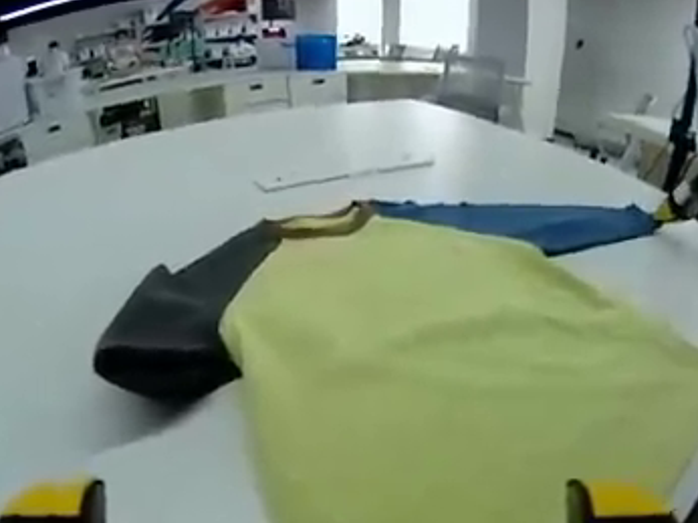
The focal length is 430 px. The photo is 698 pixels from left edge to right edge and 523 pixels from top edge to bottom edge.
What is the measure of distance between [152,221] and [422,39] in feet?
20.676

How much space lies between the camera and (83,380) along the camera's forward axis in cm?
26.1

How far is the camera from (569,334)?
31.6cm

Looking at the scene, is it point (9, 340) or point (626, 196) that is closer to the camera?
point (9, 340)

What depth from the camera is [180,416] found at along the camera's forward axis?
0.793 ft

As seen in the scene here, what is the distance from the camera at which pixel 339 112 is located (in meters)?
1.120

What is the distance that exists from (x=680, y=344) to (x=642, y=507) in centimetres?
33.4

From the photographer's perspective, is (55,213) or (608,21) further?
(608,21)

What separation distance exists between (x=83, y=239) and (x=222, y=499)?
0.415 m

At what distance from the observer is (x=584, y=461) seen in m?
0.211

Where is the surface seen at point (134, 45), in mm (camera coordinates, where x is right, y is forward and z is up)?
(-2951, 4908, 3139)

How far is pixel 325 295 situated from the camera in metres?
0.352

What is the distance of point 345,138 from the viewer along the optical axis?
2.781 feet

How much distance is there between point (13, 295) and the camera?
14.00 inches

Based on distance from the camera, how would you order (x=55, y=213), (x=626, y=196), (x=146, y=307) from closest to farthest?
(x=146, y=307), (x=55, y=213), (x=626, y=196)

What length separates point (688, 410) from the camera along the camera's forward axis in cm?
23.6

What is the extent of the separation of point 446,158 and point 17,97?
2.246m

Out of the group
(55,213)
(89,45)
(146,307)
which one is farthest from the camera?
(89,45)

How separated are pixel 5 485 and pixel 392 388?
0.874 ft

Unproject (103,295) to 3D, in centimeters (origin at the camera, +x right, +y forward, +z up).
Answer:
(-23.3, 35.8, -2.8)

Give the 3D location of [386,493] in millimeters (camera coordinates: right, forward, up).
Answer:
(21, 199, -120)

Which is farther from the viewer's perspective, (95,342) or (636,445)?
(95,342)

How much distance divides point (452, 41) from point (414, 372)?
6.043 metres
